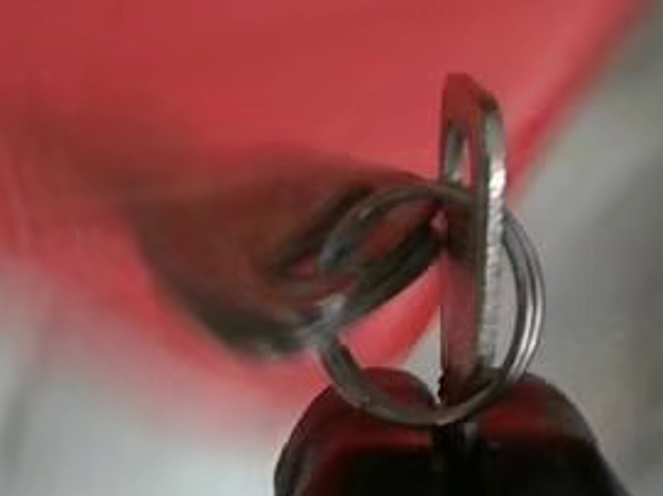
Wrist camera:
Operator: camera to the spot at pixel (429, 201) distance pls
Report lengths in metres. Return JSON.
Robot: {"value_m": 0.087}
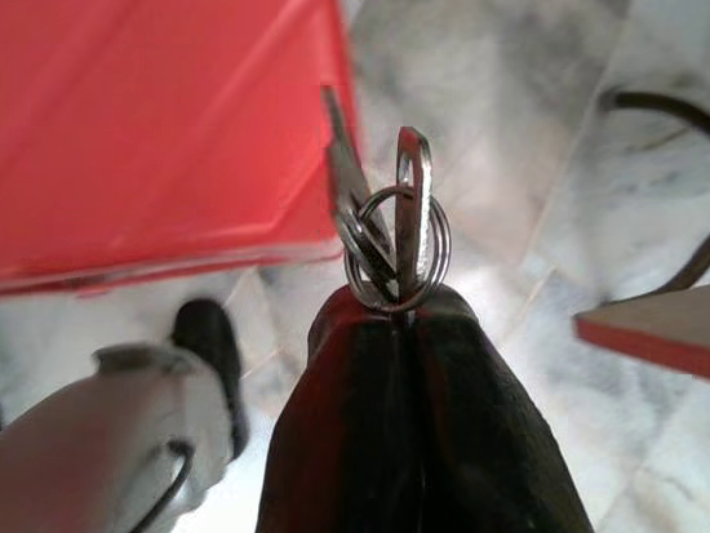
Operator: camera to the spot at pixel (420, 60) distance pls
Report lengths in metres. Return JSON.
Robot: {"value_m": 0.616}
